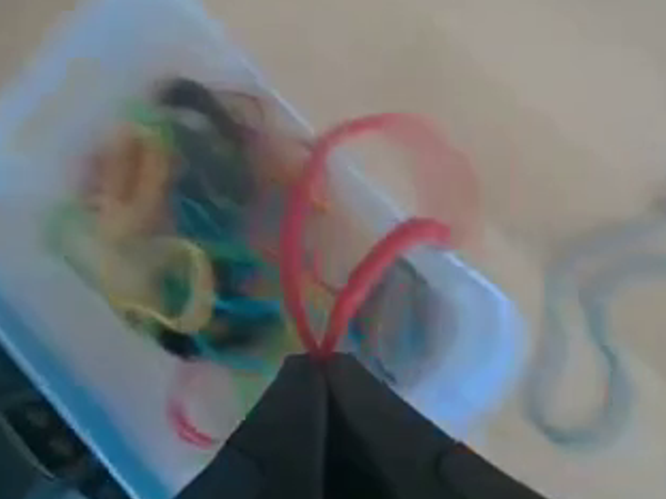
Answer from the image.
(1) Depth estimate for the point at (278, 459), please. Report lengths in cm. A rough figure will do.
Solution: 7 cm
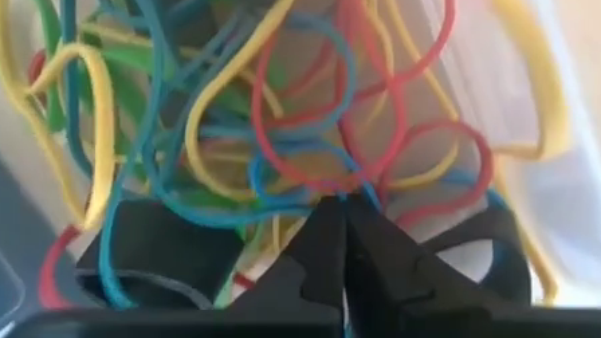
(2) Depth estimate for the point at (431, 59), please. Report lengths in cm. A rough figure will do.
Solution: 11 cm
